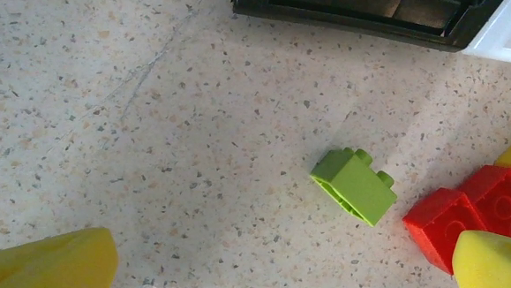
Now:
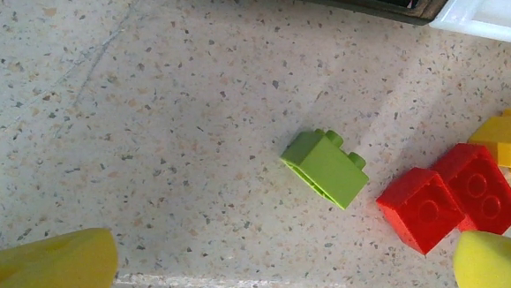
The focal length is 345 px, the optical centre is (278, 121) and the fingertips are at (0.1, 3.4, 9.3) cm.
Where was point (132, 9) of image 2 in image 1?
[176, 32]
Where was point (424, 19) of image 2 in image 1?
[457, 47]
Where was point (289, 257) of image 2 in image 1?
[317, 272]
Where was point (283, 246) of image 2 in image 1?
[311, 260]
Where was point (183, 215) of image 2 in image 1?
[216, 226]
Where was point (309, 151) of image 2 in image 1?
[340, 169]
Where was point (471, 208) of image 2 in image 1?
[499, 229]
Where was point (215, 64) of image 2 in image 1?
[251, 84]
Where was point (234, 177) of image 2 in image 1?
[265, 191]
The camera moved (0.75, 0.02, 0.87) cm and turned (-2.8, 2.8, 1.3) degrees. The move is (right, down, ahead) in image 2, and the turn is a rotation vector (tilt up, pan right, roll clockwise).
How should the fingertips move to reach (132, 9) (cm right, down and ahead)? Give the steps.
Same point in image 1: (176, 32)
Lens distortion: small
With the camera's turn undone = (176, 32) rotated by (2.8, -2.8, -1.3) degrees = (154, 15)
Disparity in x = 154 - 132 = 22 px
Pixels from centre = 154 - 278 = -124 px
Depth = (focal length * move right - pixels from centre * move ahead) / disparity = (345 * 0.75 - (-124) * 0.87) / 22 = (258.75 - (-107.88)) / 22 = 366.63 / 22 = 16.7 cm
Right of the camera = (x - centre x) * depth / focal length = (132 - 278) * 16.7 / 345 = -7.1 cm
Down from the camera = (y - centre y) * depth / focal length = (9 - 121) * 16.7 / 345 = -5.4 cm
From the fingertips = (right, down, depth) - fingertips = (-7.1, -5.4, 16.7) - (0.1, 3.4, 9.3) = (-7.2, -8.8, 7.4) cm
Between the fingers? no
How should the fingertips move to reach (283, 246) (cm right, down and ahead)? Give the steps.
Same point in image 1: (311, 260)
Lens distortion: small
With the camera's turn undone = (311, 260) rotated by (2.8, -2.8, -1.3) degrees = (296, 240)
Disparity in x = 296 - 283 = 13 px
Pixels from centre = 296 - 278 = 18 px
Depth = (focal length * move right - pixels from centre * move ahead) / disparity = (345 * 0.75 - 18 * 0.87) / 13 = (258.75 - 15.66) / 13 = 243.09 / 13 = 18.7 cm
Right of the camera = (x - centre x) * depth / focal length = (283 - 278) * 18.7 / 345 = 0.3 cm
Down from the camera = (y - centre y) * depth / focal length = (246 - 121) * 18.7 / 345 = 6.8 cm
From the fingertips = (right, down, depth) - fingertips = (0.3, 6.8, 18.7) - (0.1, 3.4, 9.3) = (0.2, 3.4, 9.4) cm
Between the fingers? no
